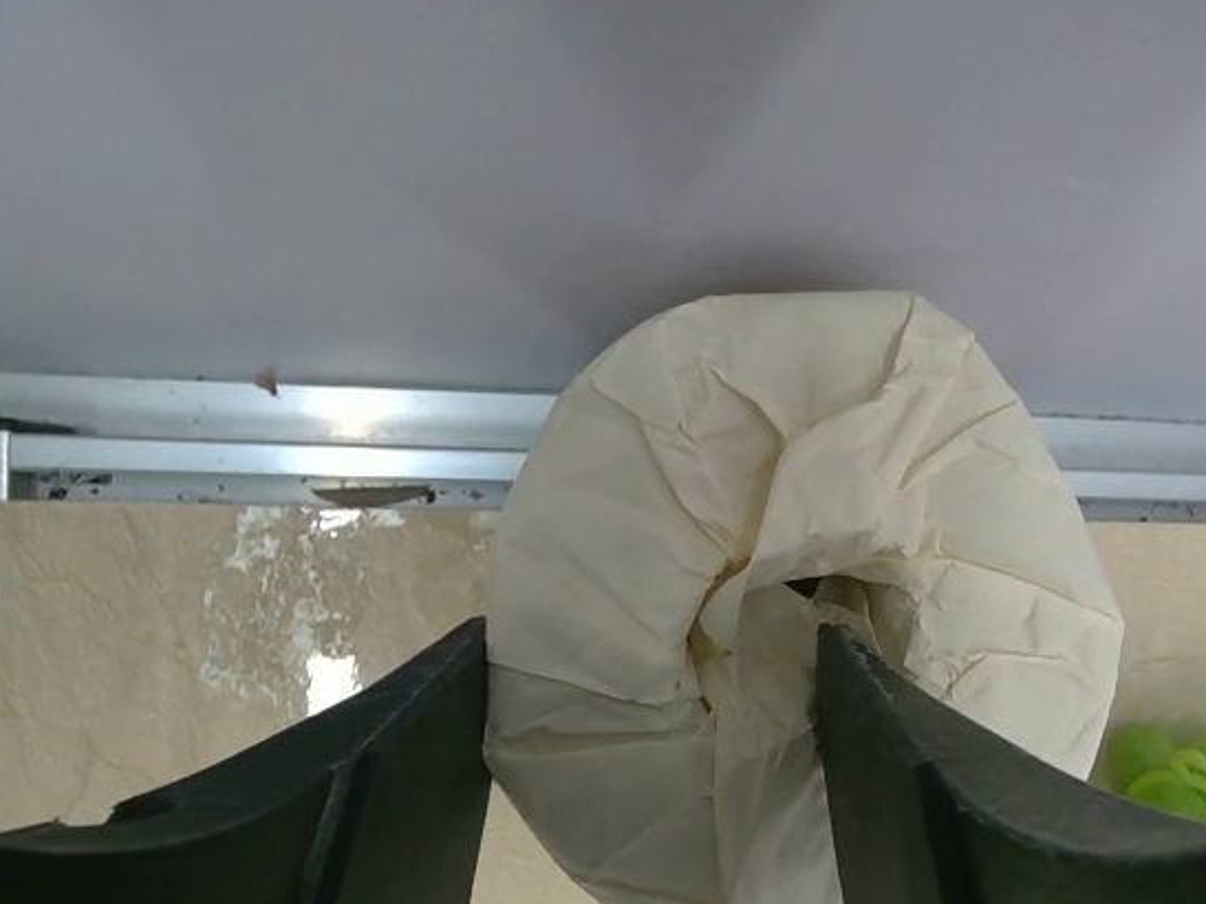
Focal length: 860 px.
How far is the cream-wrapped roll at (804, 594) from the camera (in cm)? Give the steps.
True size ≈ 10.5 cm
Edge pixels: (523, 814), (1029, 419)
Size in the image = sqrt((1029 - 523)^2 + (814 - 419)^2) = 642 px
Depth = focal length * true size / size in the image = 860 * 10.5 / 642 = 14.1 cm
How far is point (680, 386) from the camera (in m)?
0.135
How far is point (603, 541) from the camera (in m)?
0.130
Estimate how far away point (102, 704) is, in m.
0.228
